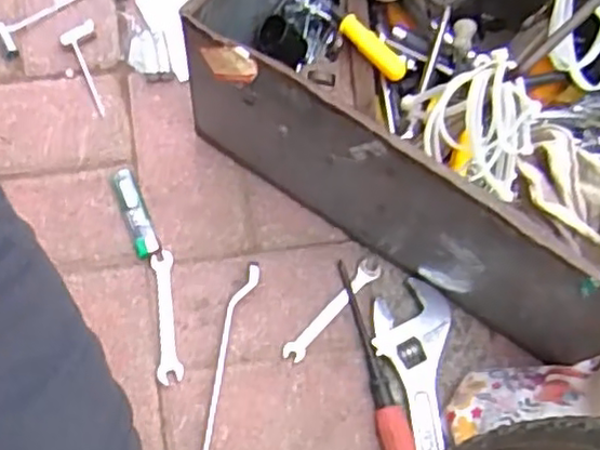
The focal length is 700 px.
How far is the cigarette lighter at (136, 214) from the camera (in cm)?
65.3
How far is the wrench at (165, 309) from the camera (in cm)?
63.4
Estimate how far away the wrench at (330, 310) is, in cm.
64.1
